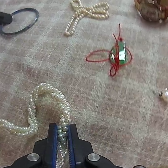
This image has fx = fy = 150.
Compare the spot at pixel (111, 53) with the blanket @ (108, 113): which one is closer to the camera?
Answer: The blanket @ (108, 113).
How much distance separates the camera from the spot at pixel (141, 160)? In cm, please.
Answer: 11.0 centimetres.
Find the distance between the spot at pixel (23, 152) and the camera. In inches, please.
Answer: 5.0 inches.
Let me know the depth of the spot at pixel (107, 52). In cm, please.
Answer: 16.3 centimetres.
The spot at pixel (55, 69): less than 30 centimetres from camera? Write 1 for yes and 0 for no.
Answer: 1
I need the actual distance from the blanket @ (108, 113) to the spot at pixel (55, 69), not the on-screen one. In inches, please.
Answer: 2.9 inches.
